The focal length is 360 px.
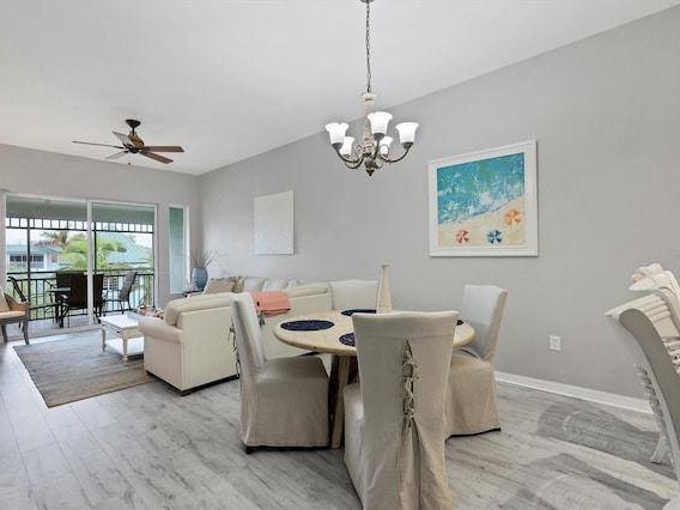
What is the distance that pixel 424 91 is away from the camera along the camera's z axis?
3.77 metres

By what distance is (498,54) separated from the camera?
10.2 ft

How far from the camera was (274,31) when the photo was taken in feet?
8.79

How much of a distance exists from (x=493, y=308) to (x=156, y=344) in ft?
9.63

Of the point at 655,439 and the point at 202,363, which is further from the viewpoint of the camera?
the point at 202,363

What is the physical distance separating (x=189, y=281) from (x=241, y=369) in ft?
17.3

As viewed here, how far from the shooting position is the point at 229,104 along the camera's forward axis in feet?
13.0

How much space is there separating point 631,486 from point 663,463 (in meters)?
0.35

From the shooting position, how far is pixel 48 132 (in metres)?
4.59

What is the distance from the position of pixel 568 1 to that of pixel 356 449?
3.11 meters

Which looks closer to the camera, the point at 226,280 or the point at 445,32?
the point at 445,32

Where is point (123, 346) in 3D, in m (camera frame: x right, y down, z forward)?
(-2.40, 1.02, 3.95)

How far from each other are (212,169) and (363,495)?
20.8 feet

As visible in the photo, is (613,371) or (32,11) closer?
(32,11)

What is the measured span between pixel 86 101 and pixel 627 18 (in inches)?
190

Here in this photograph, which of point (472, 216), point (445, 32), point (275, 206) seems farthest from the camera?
point (275, 206)

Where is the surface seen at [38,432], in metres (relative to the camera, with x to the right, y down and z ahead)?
(-2.05, 1.21, 2.41)

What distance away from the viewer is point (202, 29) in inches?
103

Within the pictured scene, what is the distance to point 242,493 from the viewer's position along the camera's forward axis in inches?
71.5

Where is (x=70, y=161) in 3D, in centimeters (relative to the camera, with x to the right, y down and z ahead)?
(-429, -149, 563)

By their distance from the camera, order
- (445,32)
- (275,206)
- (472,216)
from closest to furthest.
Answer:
1. (445,32)
2. (472,216)
3. (275,206)

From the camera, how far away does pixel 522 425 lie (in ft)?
8.33

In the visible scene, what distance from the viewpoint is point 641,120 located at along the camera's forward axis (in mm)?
2717
